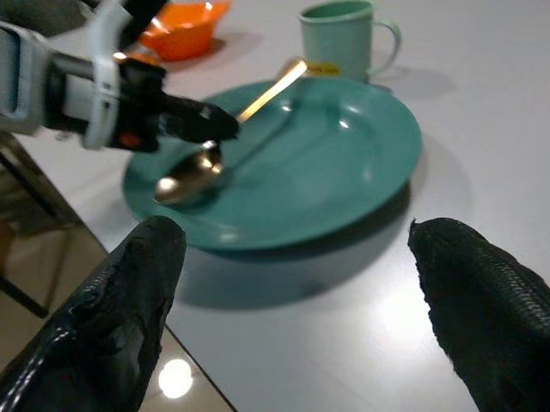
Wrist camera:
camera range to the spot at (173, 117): 240 millimetres
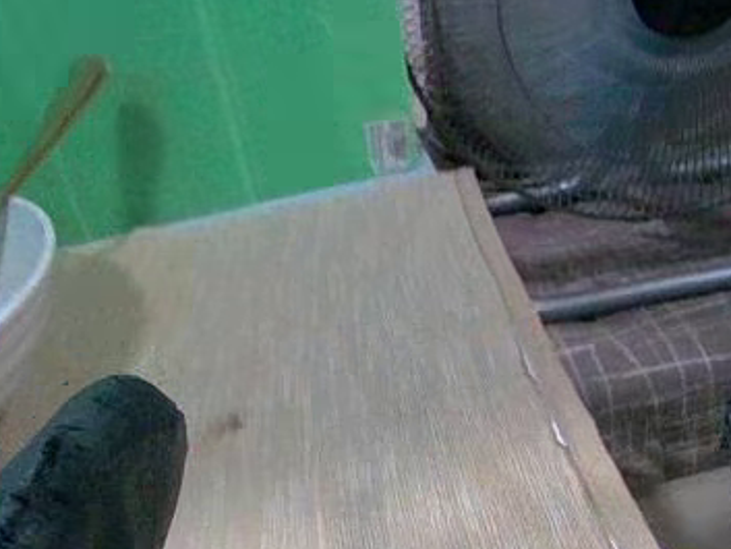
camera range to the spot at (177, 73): 391 millimetres
